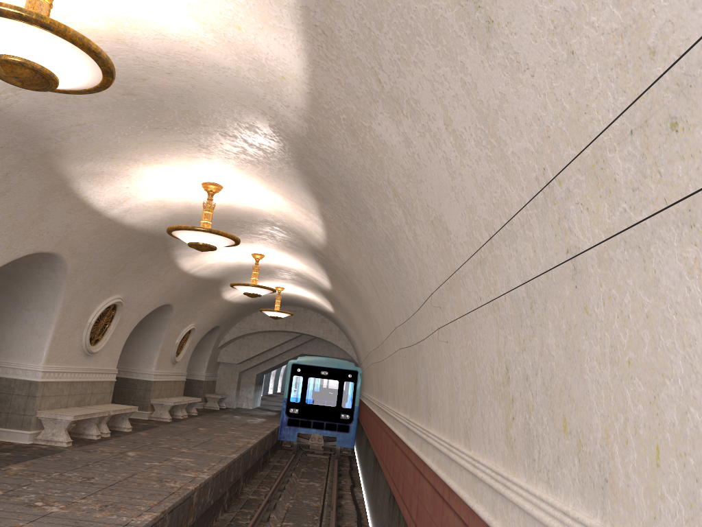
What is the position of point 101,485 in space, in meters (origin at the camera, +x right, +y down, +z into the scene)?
(-2.97, 2.63, 7.22)

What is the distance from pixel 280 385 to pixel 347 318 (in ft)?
118

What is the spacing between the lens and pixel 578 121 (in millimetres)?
1586

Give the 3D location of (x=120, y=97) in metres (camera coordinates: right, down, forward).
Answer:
(-2.24, -1.61, 5.92)

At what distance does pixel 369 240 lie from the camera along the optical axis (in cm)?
630

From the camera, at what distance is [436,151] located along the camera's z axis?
2.96 m

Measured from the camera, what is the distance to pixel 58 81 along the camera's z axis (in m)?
3.71

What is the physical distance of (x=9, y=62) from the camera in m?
3.49

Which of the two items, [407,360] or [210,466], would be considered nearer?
[407,360]

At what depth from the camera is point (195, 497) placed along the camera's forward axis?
7.78 meters

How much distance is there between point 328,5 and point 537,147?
1689 millimetres

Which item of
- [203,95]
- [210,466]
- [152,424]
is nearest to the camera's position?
[203,95]

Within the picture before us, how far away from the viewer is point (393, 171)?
12.9ft

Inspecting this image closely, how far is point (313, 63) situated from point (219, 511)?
889cm

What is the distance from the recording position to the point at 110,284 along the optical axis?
11.1m

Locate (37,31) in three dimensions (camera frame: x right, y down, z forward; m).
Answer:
(-1.73, -1.28, 3.35)

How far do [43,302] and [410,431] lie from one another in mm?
6795

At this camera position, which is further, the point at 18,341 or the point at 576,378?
the point at 18,341

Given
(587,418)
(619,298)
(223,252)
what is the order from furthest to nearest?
(223,252) > (587,418) > (619,298)

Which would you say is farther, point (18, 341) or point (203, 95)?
point (18, 341)

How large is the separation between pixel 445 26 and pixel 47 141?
18.3 ft

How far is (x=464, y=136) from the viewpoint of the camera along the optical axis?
251 centimetres

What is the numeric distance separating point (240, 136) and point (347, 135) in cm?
233
